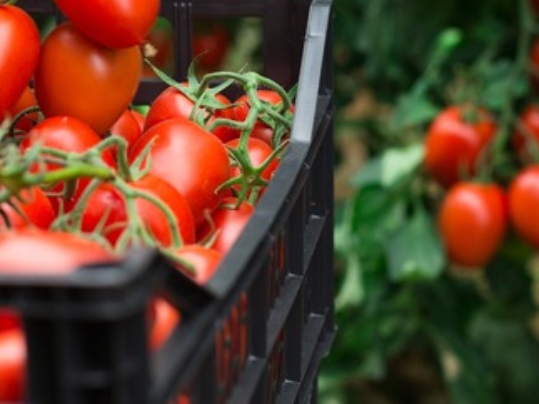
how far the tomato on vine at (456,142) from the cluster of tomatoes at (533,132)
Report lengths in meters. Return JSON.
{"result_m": 0.06}
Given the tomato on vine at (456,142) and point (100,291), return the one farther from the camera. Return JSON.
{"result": "tomato on vine at (456,142)"}
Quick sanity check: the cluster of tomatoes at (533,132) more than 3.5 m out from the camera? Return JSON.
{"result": false}
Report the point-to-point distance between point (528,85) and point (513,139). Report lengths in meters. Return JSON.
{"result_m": 0.04}
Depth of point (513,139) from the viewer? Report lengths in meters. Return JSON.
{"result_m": 1.73}
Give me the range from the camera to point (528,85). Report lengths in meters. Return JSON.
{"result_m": 1.72}
